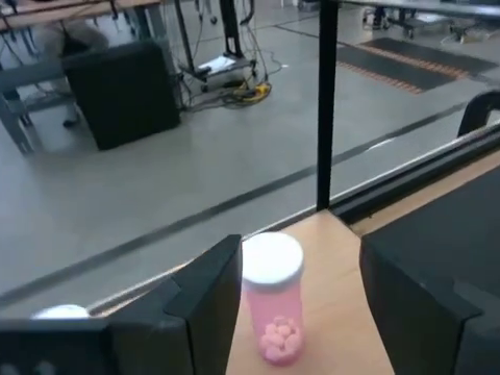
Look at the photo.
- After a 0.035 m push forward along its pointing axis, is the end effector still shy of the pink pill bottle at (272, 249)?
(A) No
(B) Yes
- (A)
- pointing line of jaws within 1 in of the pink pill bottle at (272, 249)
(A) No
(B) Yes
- (B)
